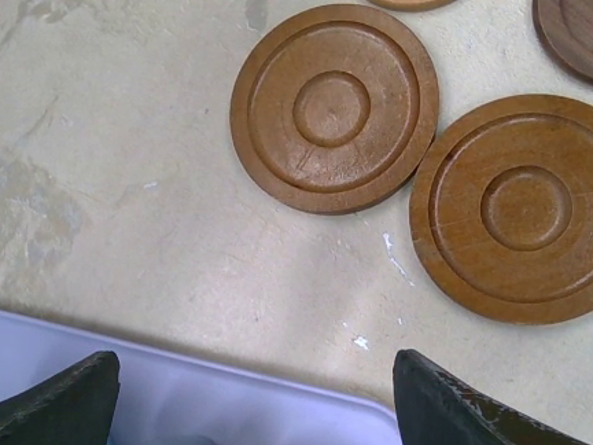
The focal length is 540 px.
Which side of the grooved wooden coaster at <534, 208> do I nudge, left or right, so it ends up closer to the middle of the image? Right
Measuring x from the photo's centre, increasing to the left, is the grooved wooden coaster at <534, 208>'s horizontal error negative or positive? Negative
